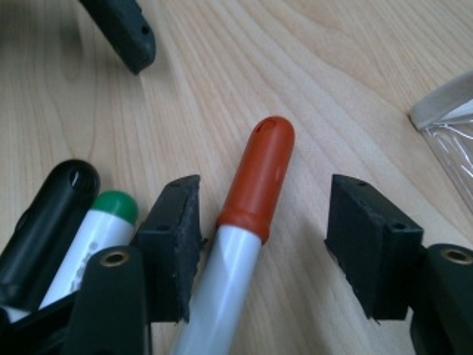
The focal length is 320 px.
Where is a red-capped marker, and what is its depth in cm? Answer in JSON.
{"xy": [206, 336], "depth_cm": 8.1}
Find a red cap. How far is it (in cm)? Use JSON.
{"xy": [247, 210], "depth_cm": 9.7}
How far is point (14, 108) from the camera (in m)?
0.130
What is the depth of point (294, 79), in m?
0.145
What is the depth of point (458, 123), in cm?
13.4
